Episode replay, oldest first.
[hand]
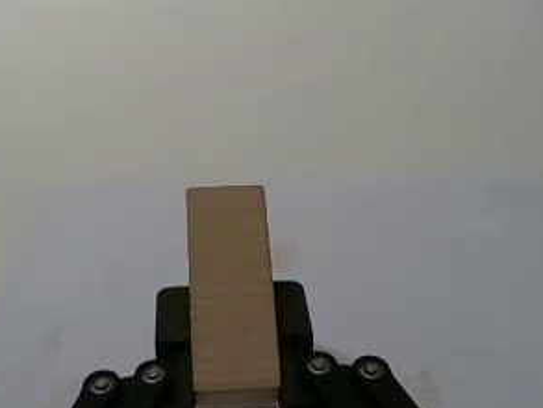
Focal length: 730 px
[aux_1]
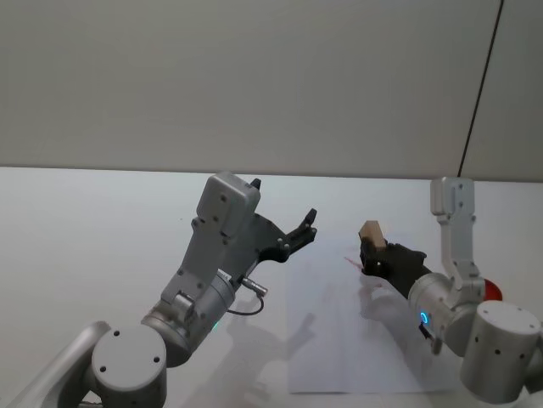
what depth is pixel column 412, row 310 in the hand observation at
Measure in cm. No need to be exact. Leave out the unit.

26

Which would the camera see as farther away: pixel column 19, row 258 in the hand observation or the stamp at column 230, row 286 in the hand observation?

pixel column 19, row 258 in the hand observation

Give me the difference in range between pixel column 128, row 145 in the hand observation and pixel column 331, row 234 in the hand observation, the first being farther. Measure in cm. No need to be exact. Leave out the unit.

5

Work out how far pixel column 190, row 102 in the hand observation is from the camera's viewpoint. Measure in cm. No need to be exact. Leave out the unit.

34

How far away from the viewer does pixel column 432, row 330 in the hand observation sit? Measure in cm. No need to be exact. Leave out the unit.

25

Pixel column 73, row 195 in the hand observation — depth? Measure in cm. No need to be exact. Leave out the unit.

32

